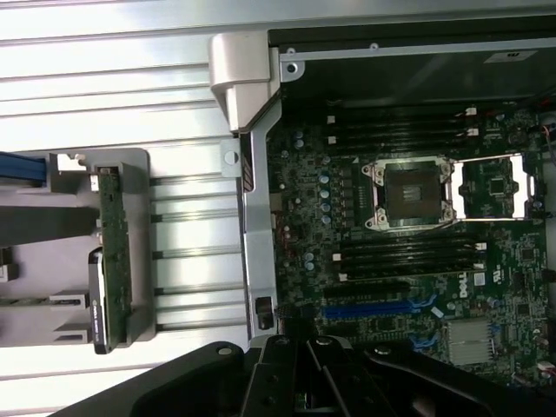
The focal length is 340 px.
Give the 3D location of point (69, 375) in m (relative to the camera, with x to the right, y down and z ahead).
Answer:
(-0.228, 0.180, 0.372)

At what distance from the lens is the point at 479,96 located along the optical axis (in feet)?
1.093

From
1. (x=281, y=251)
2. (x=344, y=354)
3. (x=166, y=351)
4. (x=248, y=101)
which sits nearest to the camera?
(x=344, y=354)

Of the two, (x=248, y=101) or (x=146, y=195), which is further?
(x=146, y=195)

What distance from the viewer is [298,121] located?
0.349m

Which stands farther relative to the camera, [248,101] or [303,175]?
[303,175]

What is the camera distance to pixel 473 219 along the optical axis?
354 millimetres

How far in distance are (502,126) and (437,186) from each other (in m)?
0.095

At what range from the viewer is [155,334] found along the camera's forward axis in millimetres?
371

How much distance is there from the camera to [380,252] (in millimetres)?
353

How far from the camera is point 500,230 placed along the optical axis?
14.10 inches

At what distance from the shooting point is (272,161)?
35.1 cm

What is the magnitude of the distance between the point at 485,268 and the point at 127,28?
0.459 metres

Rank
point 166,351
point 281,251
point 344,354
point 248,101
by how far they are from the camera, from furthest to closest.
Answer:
point 166,351 → point 281,251 → point 248,101 → point 344,354

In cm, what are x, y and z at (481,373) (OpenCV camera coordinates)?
(21.8, 17.2, 36.0)

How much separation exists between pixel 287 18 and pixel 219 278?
0.290 m

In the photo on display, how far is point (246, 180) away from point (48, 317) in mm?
299

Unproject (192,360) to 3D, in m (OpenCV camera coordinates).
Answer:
(-0.023, 0.041, 0.094)

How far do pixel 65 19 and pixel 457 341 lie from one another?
541 millimetres

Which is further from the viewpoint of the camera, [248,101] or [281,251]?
[281,251]

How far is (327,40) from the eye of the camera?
201 mm

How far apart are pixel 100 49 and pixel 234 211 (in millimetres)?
227

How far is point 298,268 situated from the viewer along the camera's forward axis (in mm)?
354
